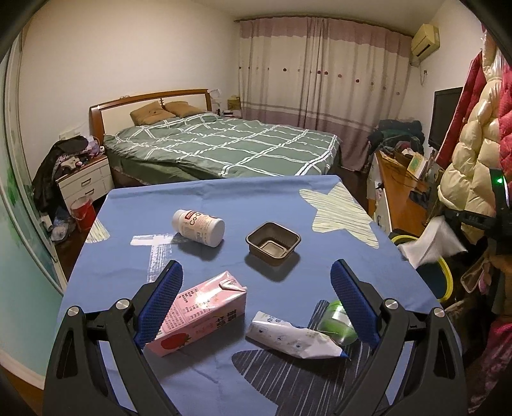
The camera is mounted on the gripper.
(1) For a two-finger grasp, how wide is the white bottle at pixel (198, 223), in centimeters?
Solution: 4.5 cm
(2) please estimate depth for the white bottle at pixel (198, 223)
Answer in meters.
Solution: 0.289 m
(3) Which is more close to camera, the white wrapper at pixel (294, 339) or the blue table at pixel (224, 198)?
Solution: The white wrapper
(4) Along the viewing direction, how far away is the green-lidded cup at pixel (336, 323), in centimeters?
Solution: 16.9 cm
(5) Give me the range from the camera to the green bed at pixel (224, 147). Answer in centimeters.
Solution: 134.9 cm
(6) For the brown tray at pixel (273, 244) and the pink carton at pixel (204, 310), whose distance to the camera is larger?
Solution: The brown tray
